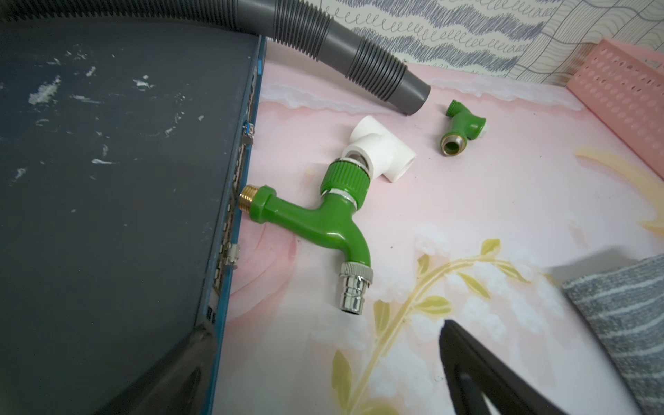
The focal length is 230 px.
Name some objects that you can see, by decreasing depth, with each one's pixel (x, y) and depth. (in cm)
green pipe fitting: [464, 126]; 28.8 cm
gray corrugated hose: [299, 25]; 25.9 cm
white pipe tee: [384, 153]; 21.3 cm
green faucet: [344, 186]; 18.3 cm
dark gray case: [123, 150]; 15.3 cm

